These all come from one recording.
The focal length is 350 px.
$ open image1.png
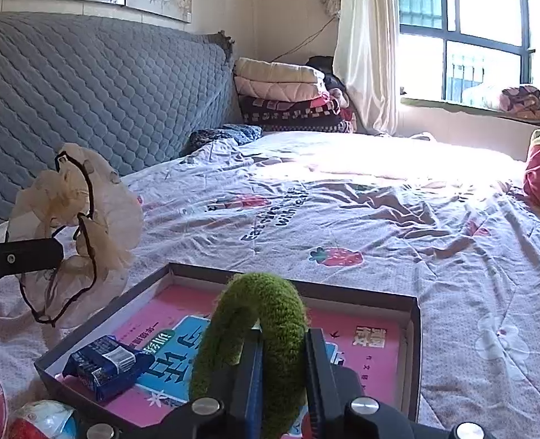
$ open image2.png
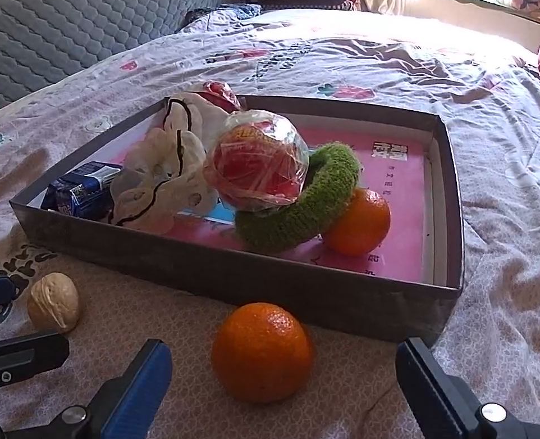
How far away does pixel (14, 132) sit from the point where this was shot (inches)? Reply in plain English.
Pixel (14, 132) sits 16.9 inches from the camera.

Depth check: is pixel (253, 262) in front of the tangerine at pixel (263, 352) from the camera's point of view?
no

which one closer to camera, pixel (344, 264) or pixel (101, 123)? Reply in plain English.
Comparing pixel (344, 264) and pixel (101, 123), the smaller distance from the camera belongs to pixel (344, 264).

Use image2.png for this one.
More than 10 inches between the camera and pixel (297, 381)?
no

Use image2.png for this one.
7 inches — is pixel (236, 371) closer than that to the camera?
yes

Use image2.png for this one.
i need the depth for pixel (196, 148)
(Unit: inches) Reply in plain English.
Pixel (196, 148) has a depth from the camera of 7.9 inches.

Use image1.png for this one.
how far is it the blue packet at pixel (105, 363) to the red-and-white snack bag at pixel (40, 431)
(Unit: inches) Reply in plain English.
A string stretched from the blue packet at pixel (105, 363) to the red-and-white snack bag at pixel (40, 431) would measure 3.6 inches.

